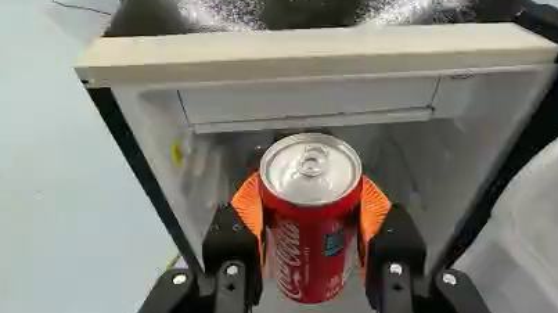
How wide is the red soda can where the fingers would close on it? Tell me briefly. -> 39 mm, roughly.
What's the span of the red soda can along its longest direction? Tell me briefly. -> I make the red soda can about 92 mm.
